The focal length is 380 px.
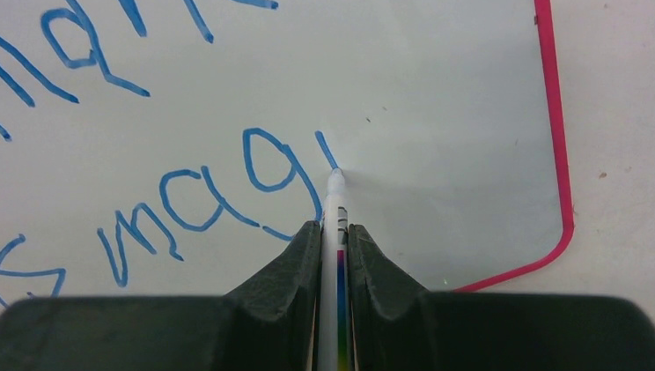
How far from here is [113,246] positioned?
0.674 feet

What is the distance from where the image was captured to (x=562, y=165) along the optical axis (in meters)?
0.189

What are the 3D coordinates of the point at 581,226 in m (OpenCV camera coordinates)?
(0.165, 0.027, 0.240)

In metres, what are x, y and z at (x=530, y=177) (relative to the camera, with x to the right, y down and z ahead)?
(0.104, -0.004, 0.191)

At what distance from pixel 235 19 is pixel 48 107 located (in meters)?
0.090

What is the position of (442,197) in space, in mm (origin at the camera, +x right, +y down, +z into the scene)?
(60, 6, 196)

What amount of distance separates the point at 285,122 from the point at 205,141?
0.038 m

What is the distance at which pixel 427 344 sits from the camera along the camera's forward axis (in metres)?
0.032

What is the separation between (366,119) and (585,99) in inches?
7.13

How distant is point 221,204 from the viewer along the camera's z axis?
0.194 meters

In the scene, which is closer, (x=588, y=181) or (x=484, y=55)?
(x=484, y=55)

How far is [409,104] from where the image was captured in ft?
0.556

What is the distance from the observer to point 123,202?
192 mm

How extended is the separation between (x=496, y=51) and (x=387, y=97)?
4.9 cm

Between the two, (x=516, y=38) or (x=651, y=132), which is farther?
(x=651, y=132)

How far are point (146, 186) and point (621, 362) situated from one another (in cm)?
19.4

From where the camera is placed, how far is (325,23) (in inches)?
5.97

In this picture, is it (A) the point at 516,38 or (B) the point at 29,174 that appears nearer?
(A) the point at 516,38

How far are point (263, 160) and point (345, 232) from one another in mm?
66

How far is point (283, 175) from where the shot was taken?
0.612 ft

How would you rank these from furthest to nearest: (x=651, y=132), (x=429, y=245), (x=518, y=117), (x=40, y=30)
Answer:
(x=651, y=132)
(x=429, y=245)
(x=518, y=117)
(x=40, y=30)

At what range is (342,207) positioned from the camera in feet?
0.519

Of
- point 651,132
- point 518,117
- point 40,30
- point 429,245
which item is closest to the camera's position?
point 40,30
